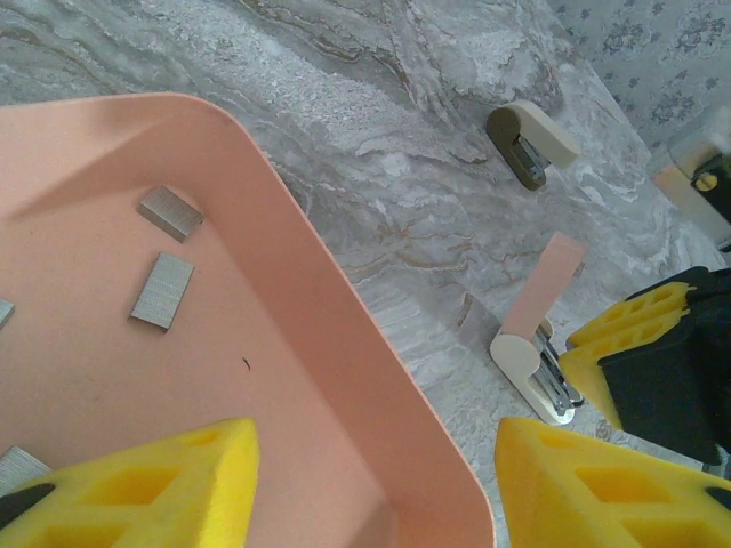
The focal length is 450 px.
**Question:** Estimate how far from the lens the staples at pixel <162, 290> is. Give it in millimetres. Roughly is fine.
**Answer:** The camera is 151mm from the staples at pixel <162, 290>.

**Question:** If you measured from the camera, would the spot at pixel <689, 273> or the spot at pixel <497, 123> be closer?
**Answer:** The spot at pixel <689, 273> is closest.

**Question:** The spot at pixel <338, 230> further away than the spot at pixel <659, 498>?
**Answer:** yes

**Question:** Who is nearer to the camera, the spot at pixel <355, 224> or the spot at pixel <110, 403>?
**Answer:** The nearer one is the spot at pixel <110, 403>.

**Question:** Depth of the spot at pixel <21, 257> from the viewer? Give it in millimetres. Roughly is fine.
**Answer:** That's 136mm.

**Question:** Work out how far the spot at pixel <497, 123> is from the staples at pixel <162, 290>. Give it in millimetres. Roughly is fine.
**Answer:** It's about 269mm.

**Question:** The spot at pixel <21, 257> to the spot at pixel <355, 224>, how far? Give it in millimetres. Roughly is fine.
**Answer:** They're about 134mm apart.

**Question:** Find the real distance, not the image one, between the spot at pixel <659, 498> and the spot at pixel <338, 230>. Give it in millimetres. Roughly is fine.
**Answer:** About 172mm.

